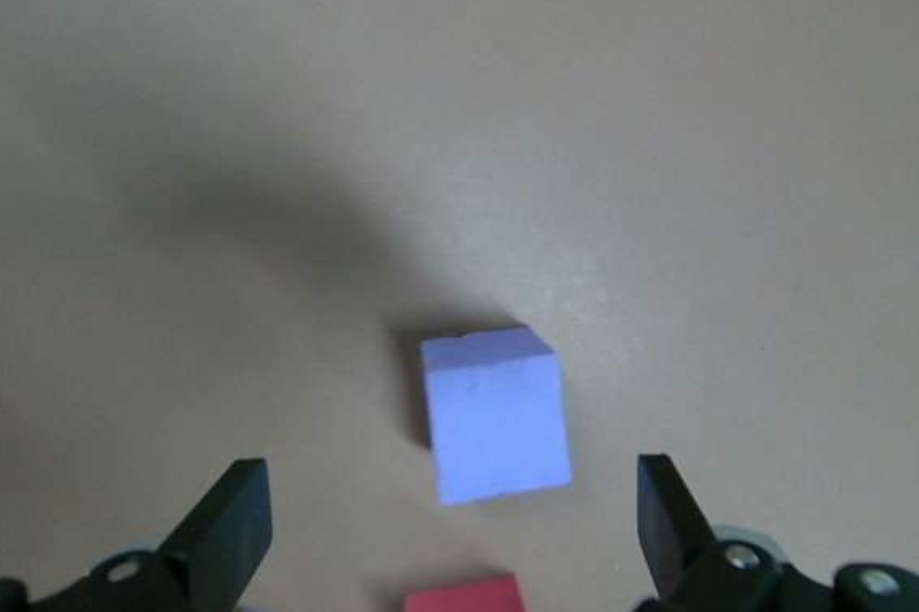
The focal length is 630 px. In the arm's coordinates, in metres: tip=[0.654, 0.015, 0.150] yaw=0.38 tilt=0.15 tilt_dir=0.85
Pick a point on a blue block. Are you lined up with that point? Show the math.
Blue block: at (490, 380)
Going straight down, the gripper lands at: (434, 360)
Error right in the image ≈ 0.023 m
Error up in the image ≈ -0.007 m
Image right, in the arm's axes = (cos(yaw), sin(yaw)) = (cos(0.38), sin(0.38)) = (0.929, 0.371)
Image up, in the arm's axes = (-sin(yaw), cos(yaw)) = (-0.371, 0.929)
Move = error right × image right + error up × image up = 0.023 × (0.929, 0.371) + (-0.007) × (-0.371, 0.929) = (0.024, 0.002) m
Goal = tip + move = (0.654, 0.015) + (0.024, 0.002) = (0.678, 0.017) m
Distance to move = √(0.024² + 0.002²) = 0.024 m
Lined up (within 0.02 m)? 0.024 ≥ 0.02, so no
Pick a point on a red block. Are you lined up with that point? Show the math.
Red block: at (495, 598)
Going straight down, the gripper lands at: (434, 360)
Error right in the image ≈ 0.029 m
Error up in the image ≈ -0.131 m
Image right, in the arm's axes = (cos(yaw), sin(yaw)) = (cos(0.38), sin(0.38)) = (0.929, 0.371)
Image up, in the arm's axes = (-sin(yaw), cos(yaw)) = (-0.371, 0.929)
Move = error right × image right + error up × image up = 0.029 × (0.929, 0.371) + (-0.131) × (-0.371, 0.929) = (0.076, -0.111) m
Goal = tip + move = (0.654, 0.015) + (0.076, -0.111) = (0.730, -0.096) m
Distance to move = √(0.076² + (-0.111)²) = 0.135 m
Lined up (within 0.02 m)? 0.135 ≥ 0.02, so no
